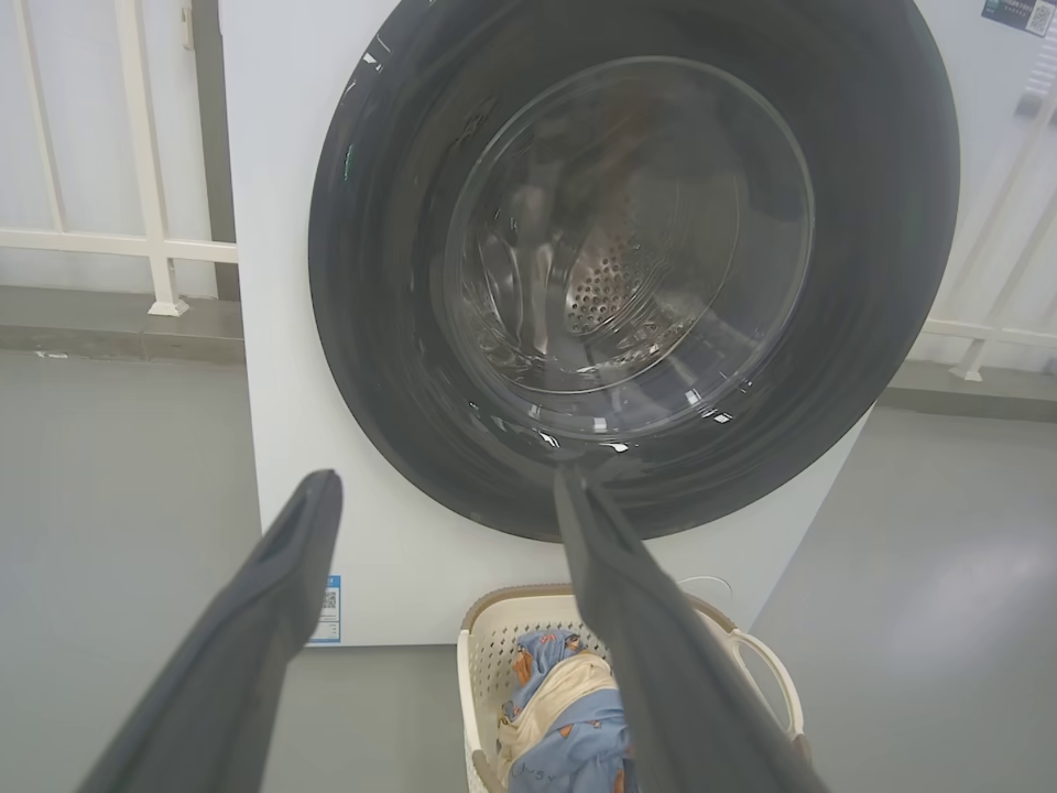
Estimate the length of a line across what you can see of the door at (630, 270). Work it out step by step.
Actual span ≈ 48.0 cm
Endpoints: (309, 270), (943, 270)
Span in the image = 943 - 309 = 634 px
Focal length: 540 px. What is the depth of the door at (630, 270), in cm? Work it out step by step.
Distance = focal length * actual span / span in the image = 540 * 48.0 / 634 = 40.9 cm
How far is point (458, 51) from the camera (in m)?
0.325
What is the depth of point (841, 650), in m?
0.731
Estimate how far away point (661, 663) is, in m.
0.066
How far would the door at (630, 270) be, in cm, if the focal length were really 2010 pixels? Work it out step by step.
Distance = focal length * actual span / span in the image = 2010 * 48.0 / 634 = 152.2 cm
